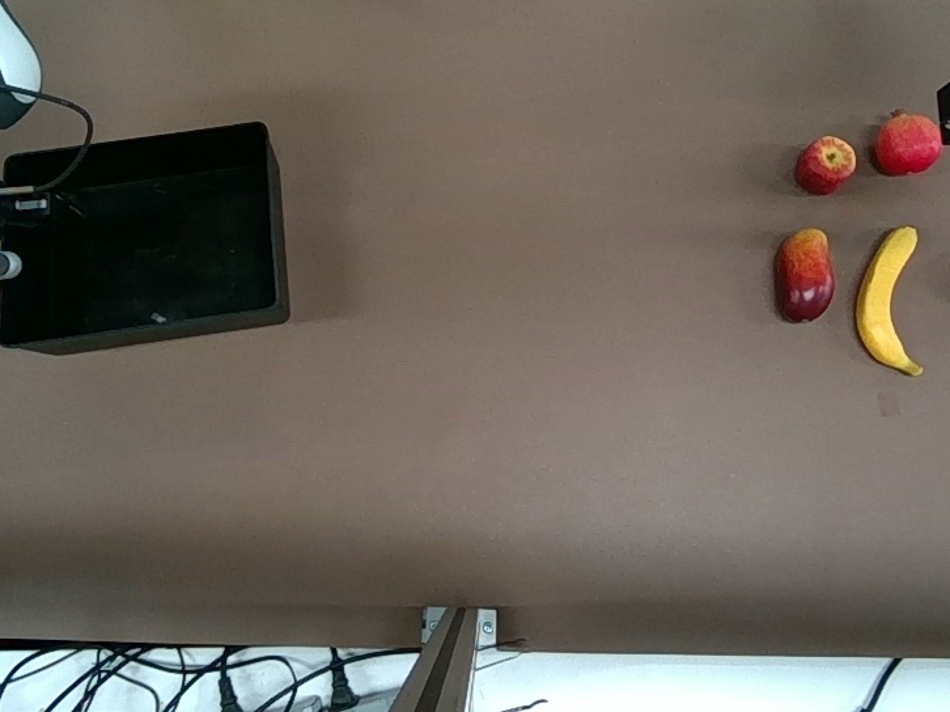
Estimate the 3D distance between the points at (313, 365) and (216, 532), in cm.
22.0
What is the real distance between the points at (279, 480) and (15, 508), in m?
0.309
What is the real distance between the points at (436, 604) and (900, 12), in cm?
102.1
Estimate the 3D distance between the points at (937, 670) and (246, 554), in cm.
79.2
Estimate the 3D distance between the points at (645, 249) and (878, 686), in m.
0.558
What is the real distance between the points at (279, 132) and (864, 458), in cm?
85.1
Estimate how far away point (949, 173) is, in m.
1.141
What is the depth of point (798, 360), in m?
1.060
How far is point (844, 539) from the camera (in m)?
0.994
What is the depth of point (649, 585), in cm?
97.9
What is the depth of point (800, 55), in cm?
120.2
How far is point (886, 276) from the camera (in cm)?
105.6
